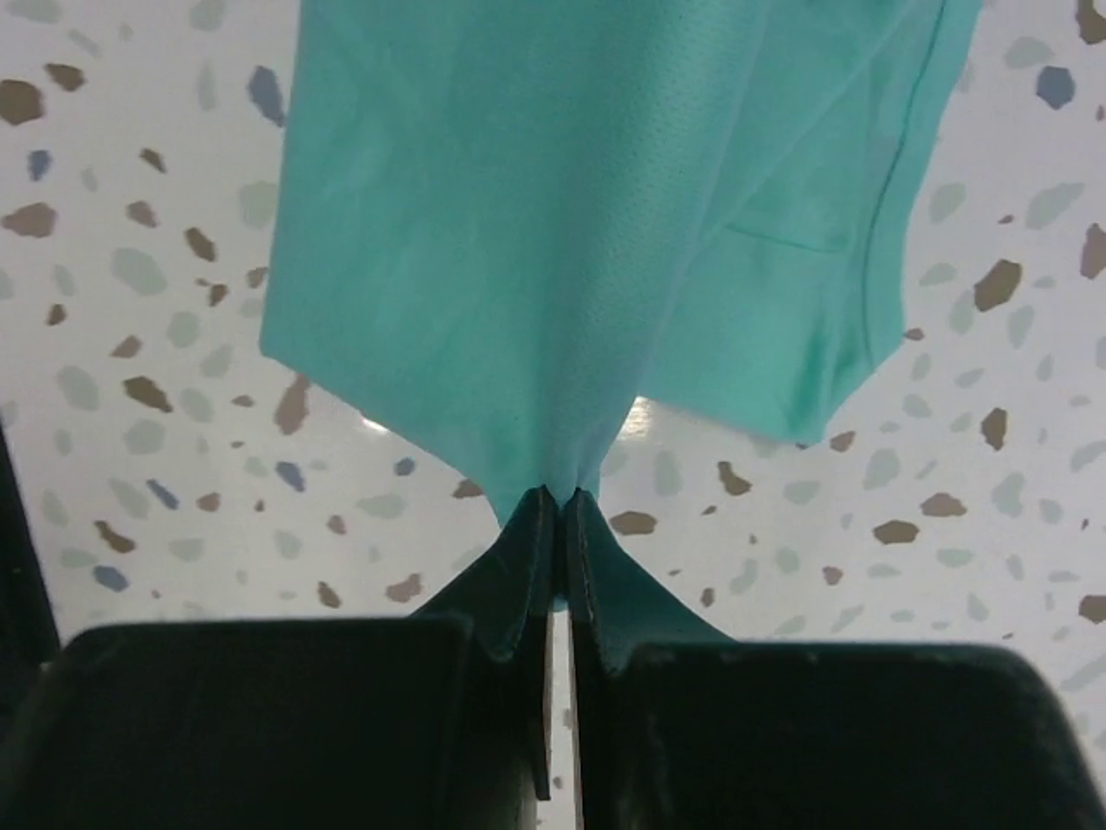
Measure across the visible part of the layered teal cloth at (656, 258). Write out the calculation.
True span ~ 24.0 cm
Edge pixels: (272, 258), (901, 258)
Span in the image = 901 - 272 = 629 px
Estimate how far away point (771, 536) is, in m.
0.31
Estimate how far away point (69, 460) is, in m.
0.29
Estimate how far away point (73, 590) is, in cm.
31.0
